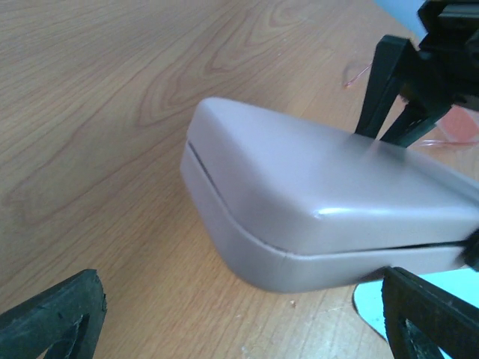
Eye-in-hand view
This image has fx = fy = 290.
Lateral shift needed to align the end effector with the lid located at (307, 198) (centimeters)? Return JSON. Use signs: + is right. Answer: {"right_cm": 1.6}
